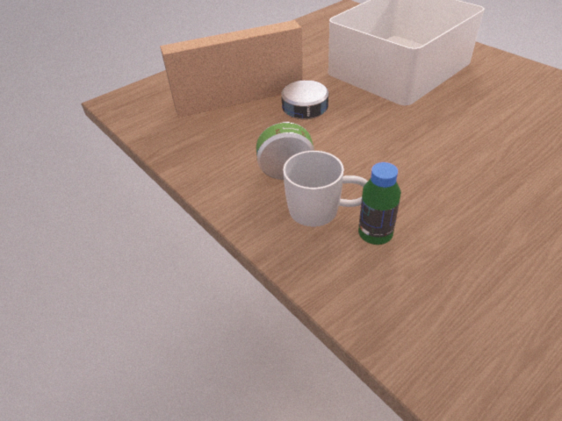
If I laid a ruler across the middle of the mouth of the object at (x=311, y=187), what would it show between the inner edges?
approx. 7.4 cm
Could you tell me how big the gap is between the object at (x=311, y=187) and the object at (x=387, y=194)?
approx. 0.7 cm
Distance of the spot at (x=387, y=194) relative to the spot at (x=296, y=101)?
approx. 31.9 cm
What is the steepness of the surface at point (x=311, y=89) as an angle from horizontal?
approx. 0°
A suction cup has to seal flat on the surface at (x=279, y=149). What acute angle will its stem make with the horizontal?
approx. 0°
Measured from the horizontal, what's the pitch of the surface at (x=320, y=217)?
approx. 84°
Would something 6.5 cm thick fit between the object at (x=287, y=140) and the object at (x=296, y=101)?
yes
